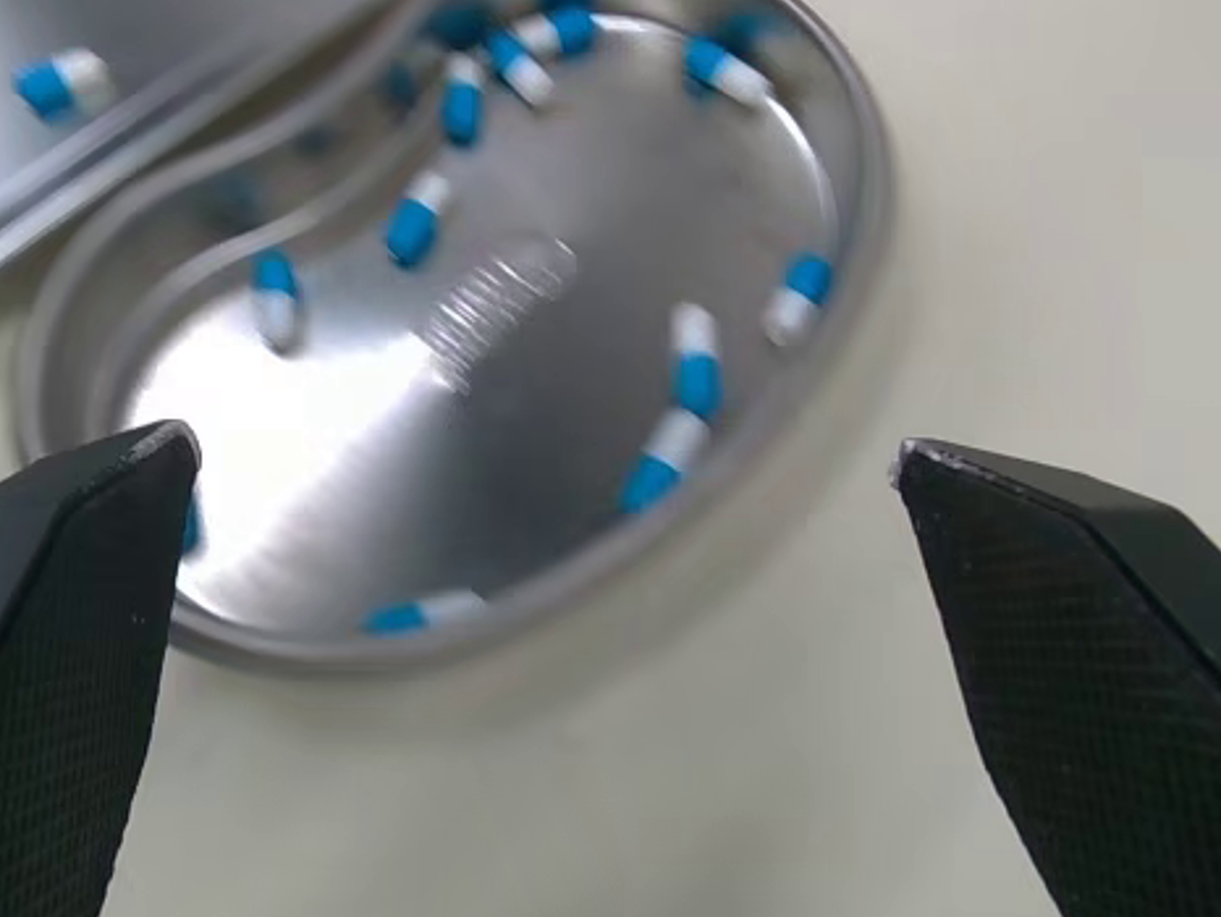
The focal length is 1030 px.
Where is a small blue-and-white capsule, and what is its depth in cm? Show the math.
Pixel: (66, 85)
Endpoints: (27, 103), (108, 71)
Size in the image = sqrt((108 - 27)^2 + (103 - 71)^2) = 87 px
Real size: about 1.9 cm
Distance = focal length * real size / size in the image = 1030 * 1.9 / 87 = 22.5 cm
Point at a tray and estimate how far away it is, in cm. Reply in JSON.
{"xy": [451, 428], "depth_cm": 19.3}
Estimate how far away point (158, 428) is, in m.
0.09
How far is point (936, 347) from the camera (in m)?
0.20
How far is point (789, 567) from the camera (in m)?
0.18
